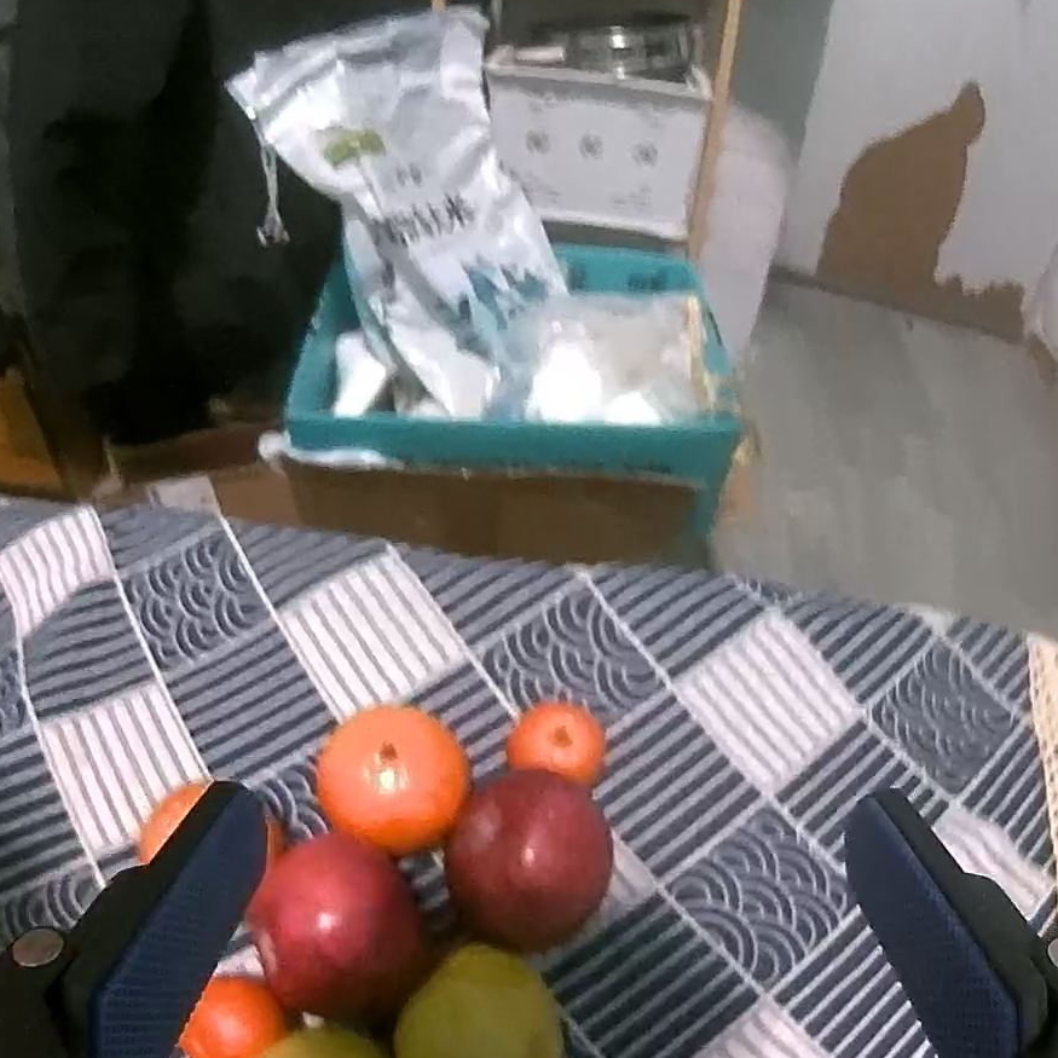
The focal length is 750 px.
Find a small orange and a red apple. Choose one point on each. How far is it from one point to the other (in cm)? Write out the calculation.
Small orange: pixel (393, 778), depth ≈ 29.4 cm
Red apple: pixel (527, 859), depth ≈ 27.0 cm
Offset across the image ≈ 6.1 cm
Depth offset = 29.4 - 27.0 = 2.4 cm
Total distance = √(offset across the image² + depth offset²) = √(6.1² + 2.4²) = 6.6 cm
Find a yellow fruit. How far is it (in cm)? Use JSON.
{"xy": [480, 1045], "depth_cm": 22.4}
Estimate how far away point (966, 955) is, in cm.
7.0
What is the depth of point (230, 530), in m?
0.403
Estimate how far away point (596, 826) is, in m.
0.284
